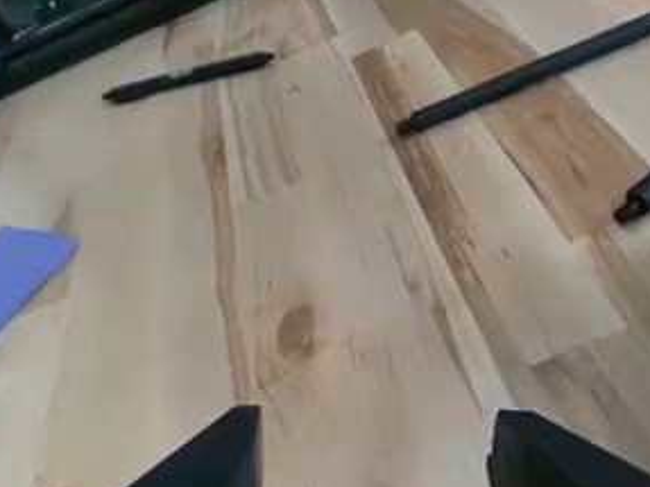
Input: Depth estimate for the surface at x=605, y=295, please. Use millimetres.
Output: 254 millimetres
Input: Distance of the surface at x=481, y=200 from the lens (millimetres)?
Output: 318 millimetres
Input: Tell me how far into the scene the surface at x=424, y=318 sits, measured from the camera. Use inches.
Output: 10.9 inches
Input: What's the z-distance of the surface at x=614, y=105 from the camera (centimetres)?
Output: 33.4 centimetres
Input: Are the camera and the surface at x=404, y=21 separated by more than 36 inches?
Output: nope
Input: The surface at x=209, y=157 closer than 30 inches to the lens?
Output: yep
